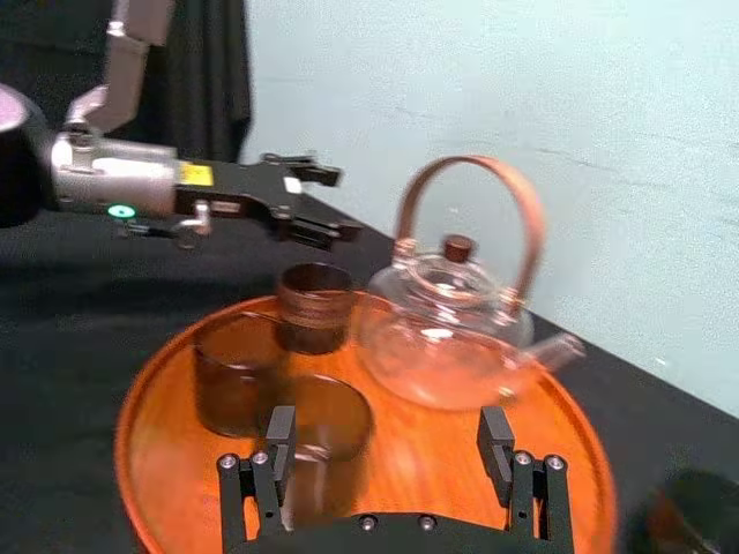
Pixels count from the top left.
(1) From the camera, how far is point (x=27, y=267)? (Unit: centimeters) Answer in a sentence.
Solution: That's 47.0 centimetres.
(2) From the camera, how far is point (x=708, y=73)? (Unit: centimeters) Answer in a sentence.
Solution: That's 38.5 centimetres.
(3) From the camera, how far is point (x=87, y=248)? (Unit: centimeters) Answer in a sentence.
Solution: That's 52.7 centimetres.
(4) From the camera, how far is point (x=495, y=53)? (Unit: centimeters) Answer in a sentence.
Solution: That's 52.8 centimetres.
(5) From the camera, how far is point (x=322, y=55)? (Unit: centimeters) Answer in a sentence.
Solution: That's 76.5 centimetres.
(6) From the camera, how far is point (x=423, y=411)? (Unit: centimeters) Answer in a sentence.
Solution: That's 34.9 centimetres.
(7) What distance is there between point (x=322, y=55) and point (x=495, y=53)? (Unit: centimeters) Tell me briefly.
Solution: 34.8 centimetres or so.
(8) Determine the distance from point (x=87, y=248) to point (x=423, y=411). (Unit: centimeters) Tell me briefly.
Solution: Roughly 43.6 centimetres.
